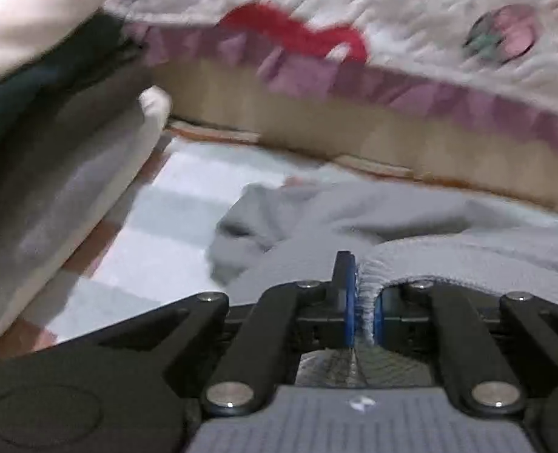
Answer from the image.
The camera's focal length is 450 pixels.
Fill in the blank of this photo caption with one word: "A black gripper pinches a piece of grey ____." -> Fabric
Which object has the greater depth, the purple frill at (416, 104) or pixel (415, 294)? -> The purple frill at (416, 104) sits farther back.
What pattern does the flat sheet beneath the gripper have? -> It has a checked pattern of white, pale blue-grey and brown.
What distance separates pixel (39, 336) from the camera (centimeters)? -> The camera is 33.7 cm from pixel (39, 336).
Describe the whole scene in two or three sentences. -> A black gripper holds part of a bunched grey ribbed cloth that lies on a pale checked sheet. Grey, dark and white cushion-like items are stacked on the left. Behind, a whitish cover with a purple frill and red and pink decorations hangs over a beige surface.
